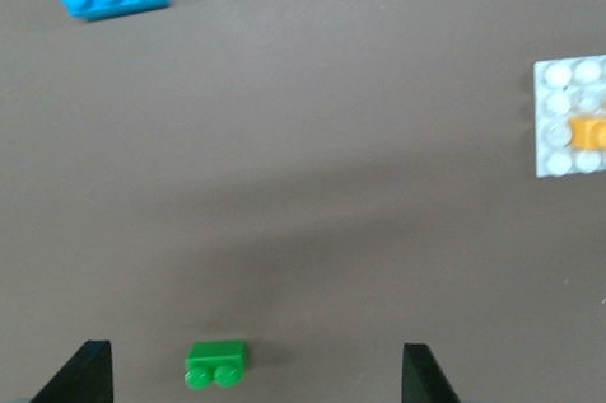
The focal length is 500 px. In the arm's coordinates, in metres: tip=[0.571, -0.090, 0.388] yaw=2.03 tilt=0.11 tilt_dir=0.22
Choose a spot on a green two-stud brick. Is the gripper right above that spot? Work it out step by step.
Green two-stud brick: at (217, 364)
Where the gripper would land: (290, 154)
Offset right in the image: about -0.088 m
Offset up in the image: about -0.232 m
Image right, in the arm's axes = (cos(yaw), sin(yaw)) = (cos(2.03), sin(2.03)) = (-0.443, 0.896)
Image up, in the arm's axes = (-sin(yaw), cos(yaw)) = (-0.896, -0.443)
Move = offset right * image right + offset up * image up = -0.088 * (-0.443, 0.896) + (-0.232) * (-0.896, -0.443) = (0.247, 0.024) m
Target = tip + move = (0.571, -0.090) + (0.247, 0.024) = (0.818, -0.066) m
Length of the move = sqrt(0.247^2 + 0.024^2) = 0.248 m
Lined up (within 0.02 m)? 0.248 >= 0.02, so no
